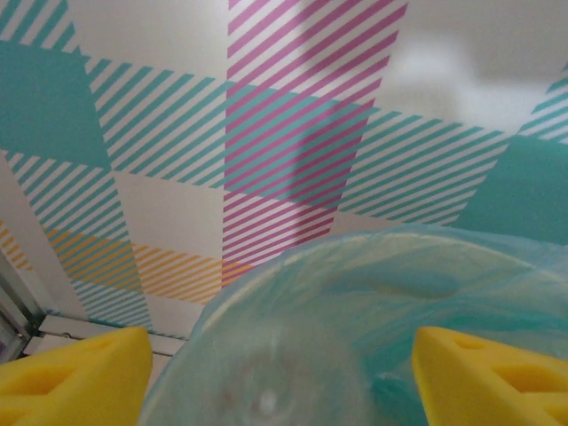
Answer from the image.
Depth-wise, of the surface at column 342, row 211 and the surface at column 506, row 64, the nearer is the surface at column 506, row 64.
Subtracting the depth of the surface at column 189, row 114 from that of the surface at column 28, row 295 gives 198 mm.
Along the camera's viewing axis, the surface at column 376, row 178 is 241 mm out.
